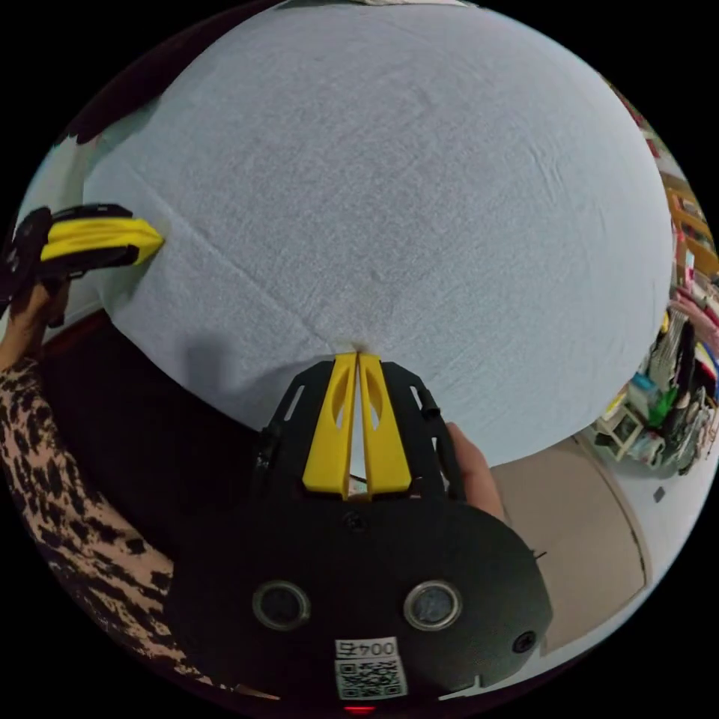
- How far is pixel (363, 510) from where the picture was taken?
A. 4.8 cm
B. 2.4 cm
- A.
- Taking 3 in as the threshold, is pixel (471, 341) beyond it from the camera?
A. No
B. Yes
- B.
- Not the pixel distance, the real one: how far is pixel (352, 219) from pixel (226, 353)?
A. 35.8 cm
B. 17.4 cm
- B.
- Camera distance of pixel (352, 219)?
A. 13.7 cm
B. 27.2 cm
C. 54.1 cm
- A.
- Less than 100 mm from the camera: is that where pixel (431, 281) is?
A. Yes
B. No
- B.
